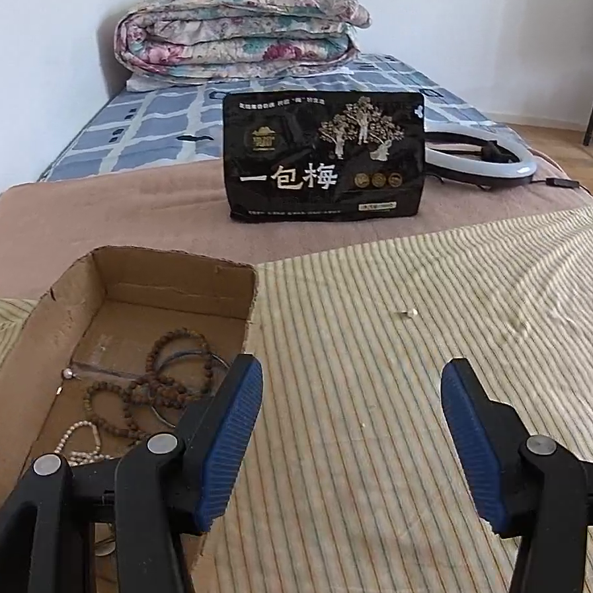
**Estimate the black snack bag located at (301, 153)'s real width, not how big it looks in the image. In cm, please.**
15.0 cm

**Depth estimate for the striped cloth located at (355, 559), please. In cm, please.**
20.0 cm

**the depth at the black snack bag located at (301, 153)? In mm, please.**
452 mm

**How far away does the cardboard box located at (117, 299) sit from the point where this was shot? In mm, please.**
338 mm

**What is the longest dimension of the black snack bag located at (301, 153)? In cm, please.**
23.3 cm

